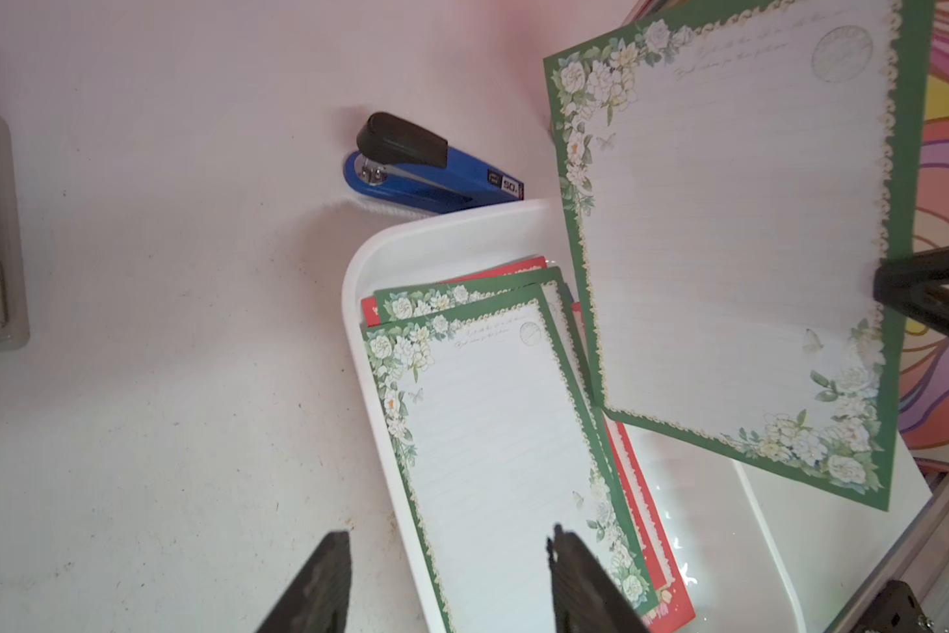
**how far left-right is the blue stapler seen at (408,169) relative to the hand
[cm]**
Left: 3.0 centimeters

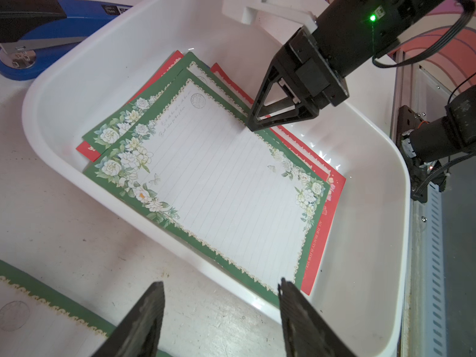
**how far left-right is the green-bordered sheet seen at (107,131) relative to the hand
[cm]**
Left: 11.9 centimeters

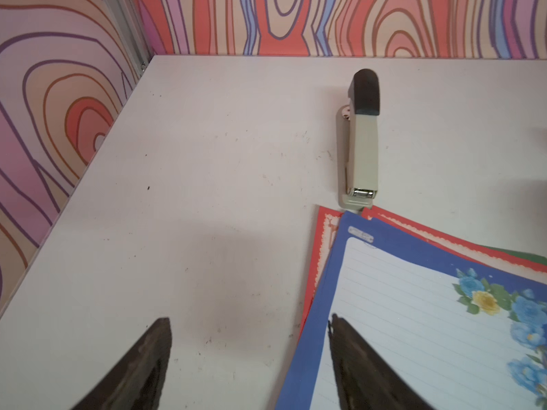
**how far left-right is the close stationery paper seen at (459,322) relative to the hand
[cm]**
Right: 17.1 centimeters

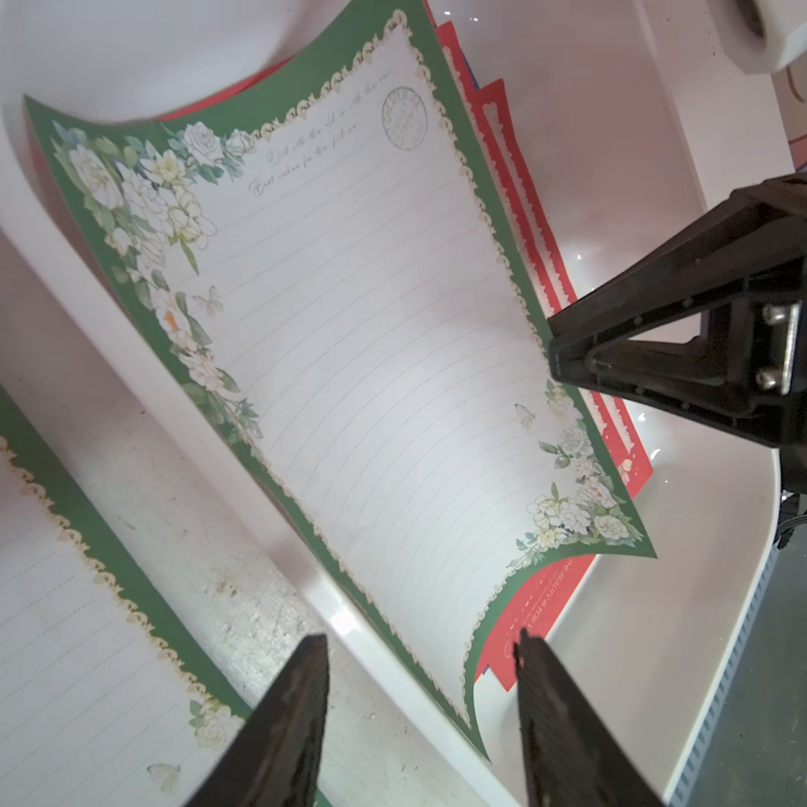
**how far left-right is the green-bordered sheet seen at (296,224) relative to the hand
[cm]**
Left: 5.0 centimeters

